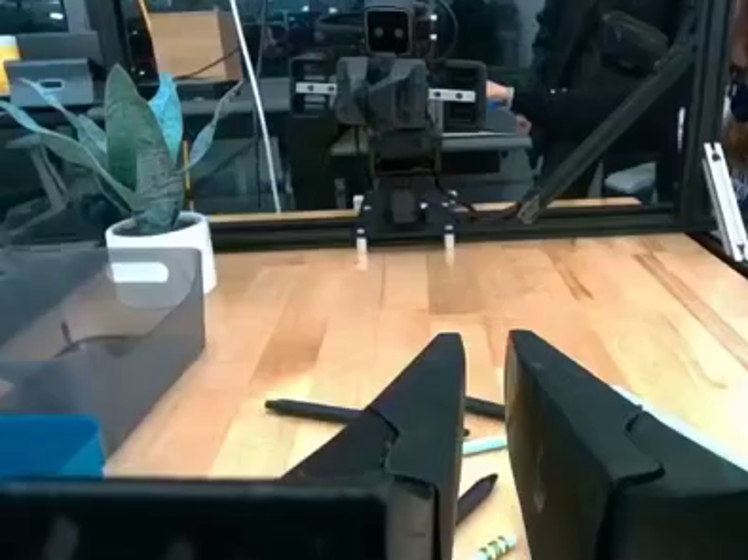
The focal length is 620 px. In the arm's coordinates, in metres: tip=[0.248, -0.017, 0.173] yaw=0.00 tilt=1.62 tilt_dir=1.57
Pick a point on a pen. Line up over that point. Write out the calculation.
Pen: at (498, 547)
Spot straight below the gripper: below the picture
Offset right in the picture ≈ 0.018 m
Offset up in the picture ≈ 0.149 m
Picture right, in the arm's axes = (cos(yaw), sin(yaw)) = (cos(0.00), sin(0.00)) = (1.000, 0.000)
Picture up, in the arm's axes = (-sin(yaw), cos(yaw)) = (0.000, 1.000)
Move = offset right × picture right + offset up × picture up = 0.018 × (1.000, 0.000) + 0.149 × (0.000, 1.000) = (0.018, 0.149) m
Target = tip + move = (0.248, -0.017) + (0.018, 0.149) = (0.266, 0.132) m
Length of the move = √(0.018² + 0.149²) = 0.150 m
Already lined up (within 0.02 m)? 0.150 ≥ 0.02, so no
